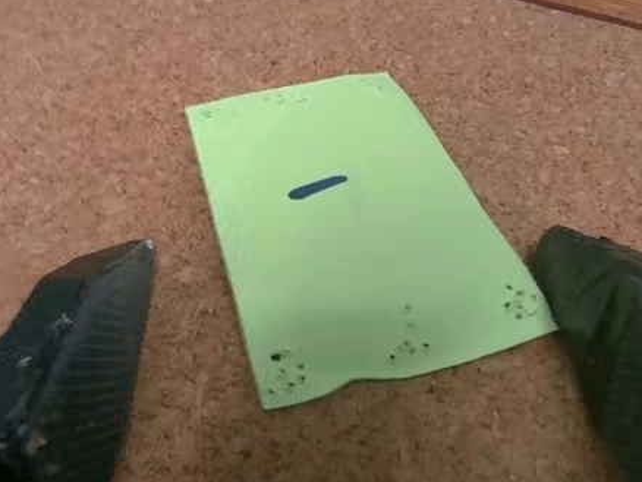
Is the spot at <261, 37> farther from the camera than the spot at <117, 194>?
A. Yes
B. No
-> A
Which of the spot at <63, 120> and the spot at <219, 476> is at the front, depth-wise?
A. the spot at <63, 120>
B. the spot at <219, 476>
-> B
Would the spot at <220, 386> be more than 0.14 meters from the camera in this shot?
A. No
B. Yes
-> A
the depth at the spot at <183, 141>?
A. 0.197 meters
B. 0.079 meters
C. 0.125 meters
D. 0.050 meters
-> C
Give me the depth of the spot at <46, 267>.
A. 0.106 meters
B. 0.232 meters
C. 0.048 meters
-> A
